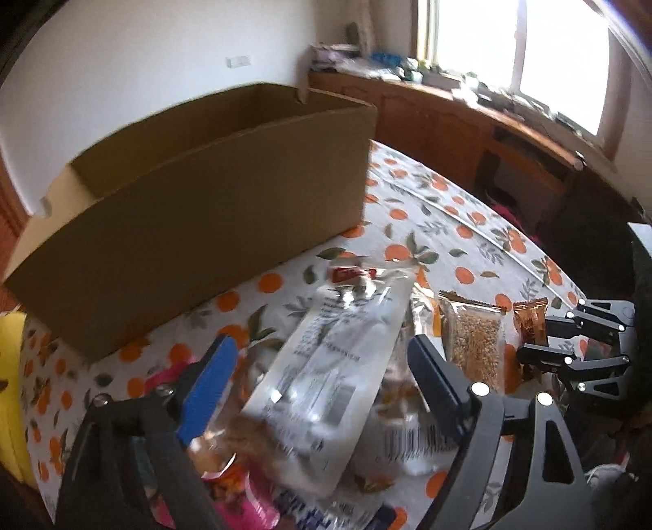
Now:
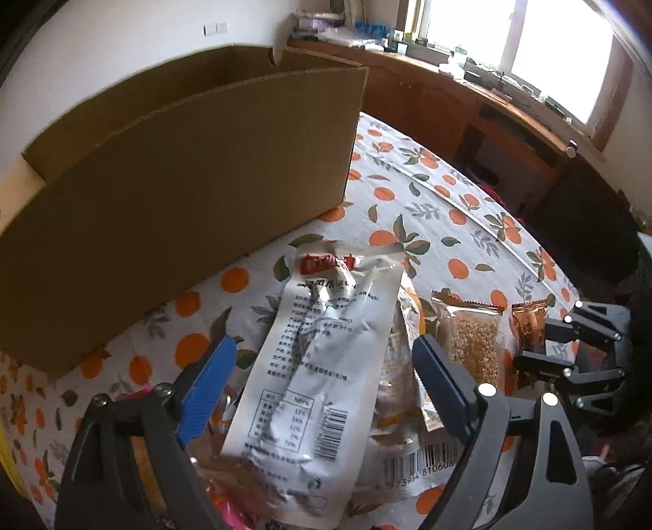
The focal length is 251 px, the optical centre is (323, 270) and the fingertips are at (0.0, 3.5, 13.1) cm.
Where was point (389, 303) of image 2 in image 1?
[401, 303]
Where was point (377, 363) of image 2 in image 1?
[387, 350]
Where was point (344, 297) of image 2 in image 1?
[364, 298]
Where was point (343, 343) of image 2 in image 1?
[359, 330]
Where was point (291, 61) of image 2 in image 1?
[314, 99]
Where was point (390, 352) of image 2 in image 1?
[400, 342]
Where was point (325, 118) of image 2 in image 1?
[344, 151]
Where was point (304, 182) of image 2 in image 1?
[328, 204]
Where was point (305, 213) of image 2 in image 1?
[329, 231]
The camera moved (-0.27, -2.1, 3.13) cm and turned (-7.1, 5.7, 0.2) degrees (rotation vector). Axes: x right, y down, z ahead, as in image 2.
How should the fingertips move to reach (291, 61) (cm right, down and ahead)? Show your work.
Match in image 1: (314, 99)
Lens distortion: too large to triangulate
Depth ≈ 14.9 cm
Right of the camera ≈ -2.7 cm
Down from the camera ≈ -16.8 cm
From the fingertips = (right, down, depth) - fingertips = (-2.7, -16.8, 14.9) - (0.0, 3.5, 13.1) = (-2.7, -20.3, 1.8) cm
Is that point where the fingertips would close? no
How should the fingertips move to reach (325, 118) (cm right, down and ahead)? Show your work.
Match in image 1: (344, 151)
Lens distortion: too large to triangulate
Depth ≈ 12.4 cm
Right of the camera ≈ 0.1 cm
Down from the camera ≈ -8.7 cm
From the fingertips = (right, down, depth) - fingertips = (0.1, -8.7, 12.4) - (0.0, 3.5, 13.1) = (0.1, -12.2, -0.7) cm
Is that point where the fingertips would close? no
